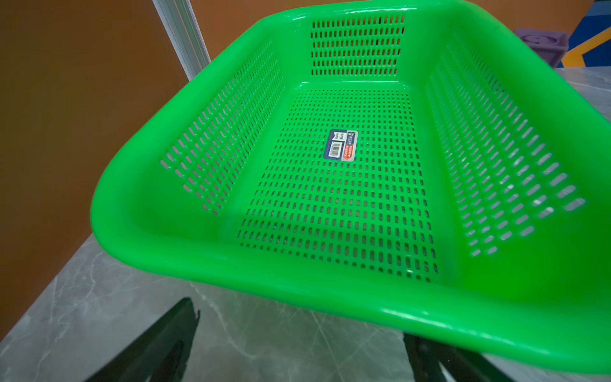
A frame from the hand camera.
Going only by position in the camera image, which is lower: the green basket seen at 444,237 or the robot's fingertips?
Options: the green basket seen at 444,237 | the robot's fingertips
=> the robot's fingertips
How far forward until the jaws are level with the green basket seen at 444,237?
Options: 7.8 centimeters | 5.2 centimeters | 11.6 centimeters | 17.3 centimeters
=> 7.8 centimeters
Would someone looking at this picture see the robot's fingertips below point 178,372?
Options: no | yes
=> no
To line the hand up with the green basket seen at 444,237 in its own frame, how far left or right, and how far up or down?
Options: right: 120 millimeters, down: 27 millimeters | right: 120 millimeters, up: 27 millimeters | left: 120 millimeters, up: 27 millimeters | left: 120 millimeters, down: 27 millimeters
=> right: 120 millimeters, down: 27 millimeters
